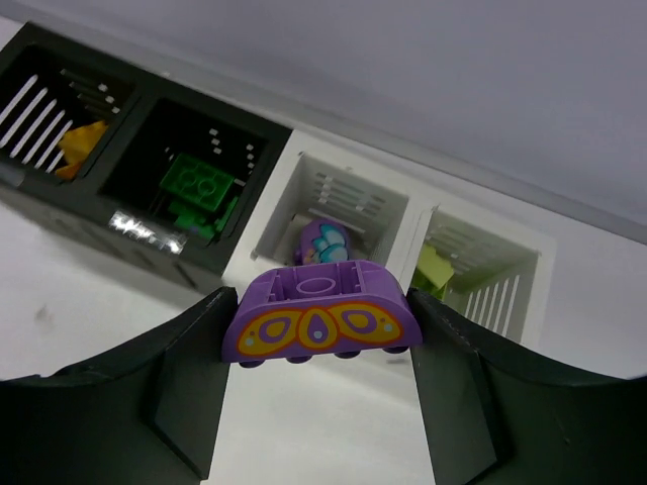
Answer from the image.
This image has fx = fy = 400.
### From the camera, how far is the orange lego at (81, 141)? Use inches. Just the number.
11.8

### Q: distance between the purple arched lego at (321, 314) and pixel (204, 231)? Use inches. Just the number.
8.1

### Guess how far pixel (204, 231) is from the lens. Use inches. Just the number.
12.0

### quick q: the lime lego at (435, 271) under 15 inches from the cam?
yes

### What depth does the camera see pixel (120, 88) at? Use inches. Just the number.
10.3

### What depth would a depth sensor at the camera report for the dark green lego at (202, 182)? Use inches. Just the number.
12.1

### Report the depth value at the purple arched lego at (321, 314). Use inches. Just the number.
4.8

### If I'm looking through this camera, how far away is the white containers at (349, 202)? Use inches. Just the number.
11.4

